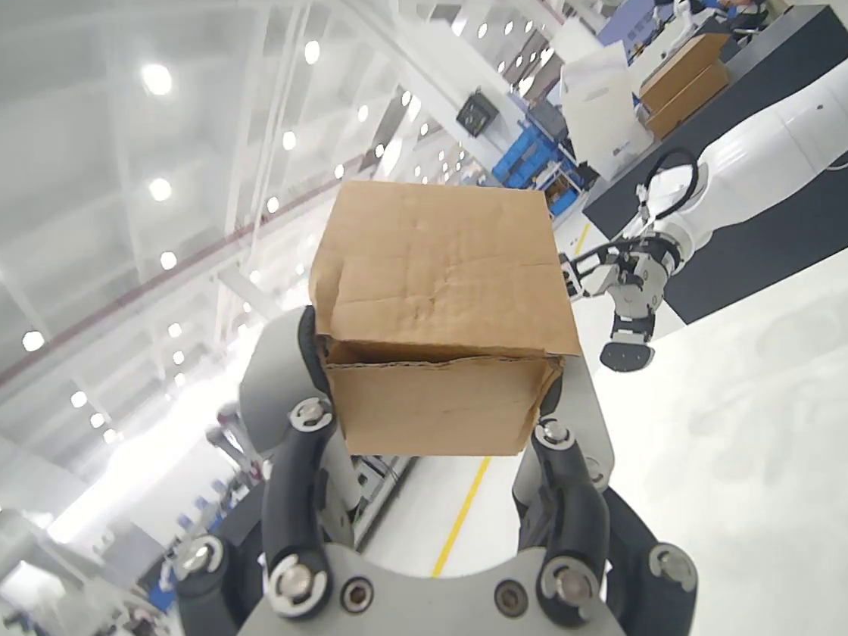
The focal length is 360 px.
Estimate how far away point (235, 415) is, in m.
3.177
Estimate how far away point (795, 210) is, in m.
0.919
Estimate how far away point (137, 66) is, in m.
4.940
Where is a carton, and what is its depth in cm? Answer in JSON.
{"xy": [439, 316], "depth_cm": 10.2}
